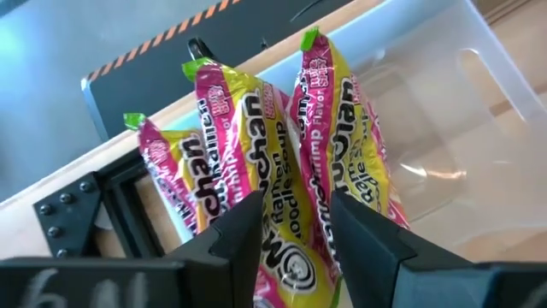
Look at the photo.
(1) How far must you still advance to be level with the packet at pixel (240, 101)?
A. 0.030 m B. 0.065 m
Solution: A
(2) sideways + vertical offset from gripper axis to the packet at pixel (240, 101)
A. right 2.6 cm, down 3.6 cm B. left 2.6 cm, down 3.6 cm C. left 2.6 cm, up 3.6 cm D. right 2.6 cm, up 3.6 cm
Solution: C
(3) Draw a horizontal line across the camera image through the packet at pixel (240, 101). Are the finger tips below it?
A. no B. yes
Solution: B
